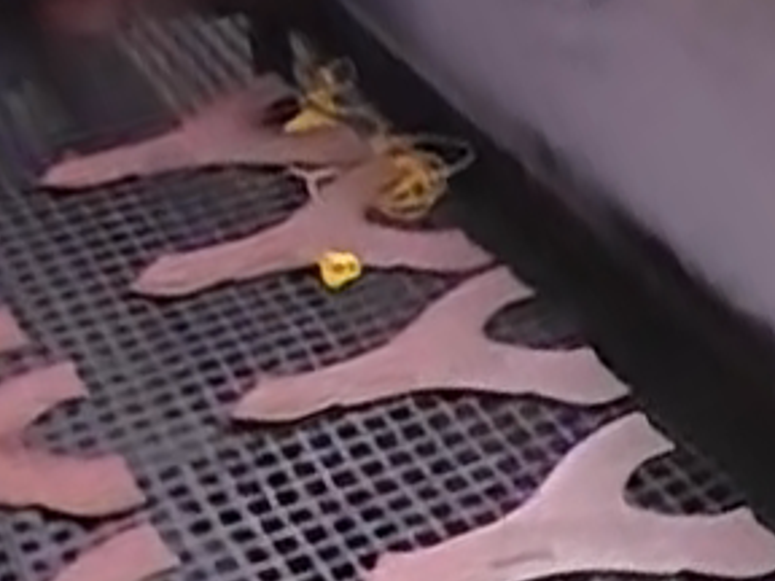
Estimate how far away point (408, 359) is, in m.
1.052
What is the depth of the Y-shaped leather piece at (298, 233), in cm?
116.6
